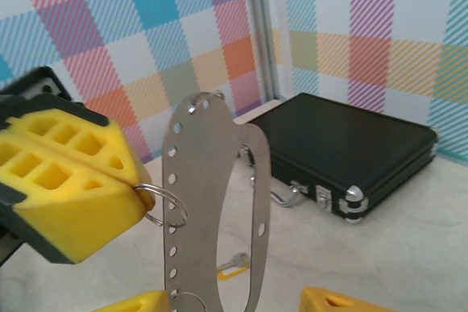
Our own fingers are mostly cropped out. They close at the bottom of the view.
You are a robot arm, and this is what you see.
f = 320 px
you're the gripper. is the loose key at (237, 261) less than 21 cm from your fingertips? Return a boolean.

false

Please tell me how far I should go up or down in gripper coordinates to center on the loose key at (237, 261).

22.1 cm down

